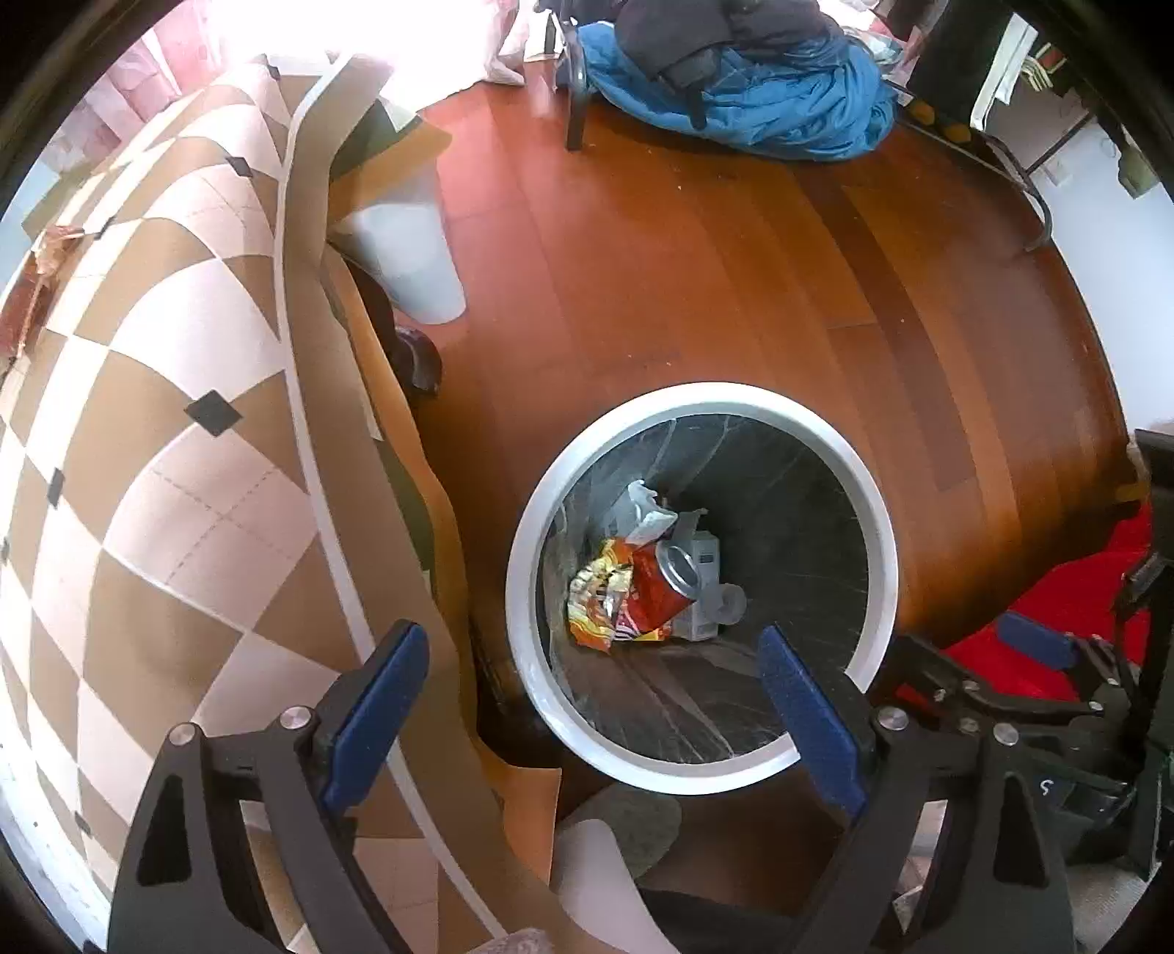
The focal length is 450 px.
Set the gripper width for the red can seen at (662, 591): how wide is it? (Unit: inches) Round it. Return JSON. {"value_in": 2}
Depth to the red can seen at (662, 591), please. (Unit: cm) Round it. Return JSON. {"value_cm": 39}
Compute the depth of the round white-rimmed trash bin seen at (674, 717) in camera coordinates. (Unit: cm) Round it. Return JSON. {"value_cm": 29}
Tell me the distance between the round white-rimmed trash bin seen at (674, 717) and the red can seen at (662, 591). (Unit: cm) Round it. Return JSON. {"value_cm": 12}
